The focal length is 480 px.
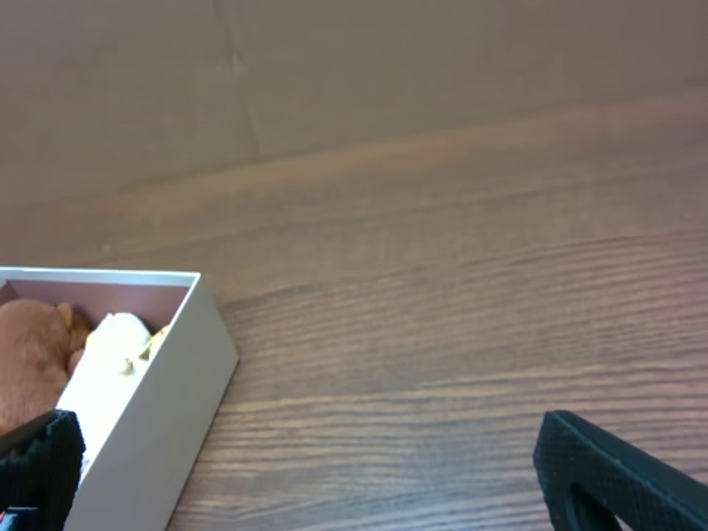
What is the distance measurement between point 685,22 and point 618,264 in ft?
1.155

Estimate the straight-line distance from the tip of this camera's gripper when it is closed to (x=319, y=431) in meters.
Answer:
0.239

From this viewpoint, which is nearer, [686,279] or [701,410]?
[701,410]

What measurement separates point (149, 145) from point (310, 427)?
17.61 inches

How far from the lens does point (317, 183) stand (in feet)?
1.856

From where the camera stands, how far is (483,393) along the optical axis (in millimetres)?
329

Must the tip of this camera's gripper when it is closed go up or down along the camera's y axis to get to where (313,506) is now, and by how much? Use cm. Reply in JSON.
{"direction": "down", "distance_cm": 10.9}

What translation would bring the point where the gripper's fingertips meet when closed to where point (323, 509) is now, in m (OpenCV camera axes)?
(-0.008, 0.110, 0.187)

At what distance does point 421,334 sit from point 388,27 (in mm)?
358

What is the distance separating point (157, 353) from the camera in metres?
0.265

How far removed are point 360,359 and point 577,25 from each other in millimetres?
459

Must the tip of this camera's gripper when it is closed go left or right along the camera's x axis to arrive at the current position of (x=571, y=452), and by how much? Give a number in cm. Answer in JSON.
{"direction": "right", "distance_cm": 4.8}

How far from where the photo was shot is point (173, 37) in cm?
51.8

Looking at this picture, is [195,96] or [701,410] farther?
[195,96]

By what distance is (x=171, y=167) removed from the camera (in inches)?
24.36

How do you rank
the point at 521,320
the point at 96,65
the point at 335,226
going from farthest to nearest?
the point at 96,65 → the point at 335,226 → the point at 521,320

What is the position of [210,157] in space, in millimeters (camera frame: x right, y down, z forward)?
(-190, -143, 615)

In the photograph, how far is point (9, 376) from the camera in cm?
29.3

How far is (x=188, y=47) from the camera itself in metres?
0.527

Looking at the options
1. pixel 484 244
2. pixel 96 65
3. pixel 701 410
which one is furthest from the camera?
pixel 96 65

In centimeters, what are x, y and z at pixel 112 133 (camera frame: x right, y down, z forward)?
(-30.8, -16.9, 58.1)

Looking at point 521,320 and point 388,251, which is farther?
point 388,251

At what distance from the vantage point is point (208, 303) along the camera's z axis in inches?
12.79

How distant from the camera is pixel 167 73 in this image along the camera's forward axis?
1.778 ft

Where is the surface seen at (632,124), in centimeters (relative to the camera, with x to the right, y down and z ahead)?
(30.5, -15.6, 56.1)

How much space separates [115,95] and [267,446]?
1.527 feet

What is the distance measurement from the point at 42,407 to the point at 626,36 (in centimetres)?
68.1
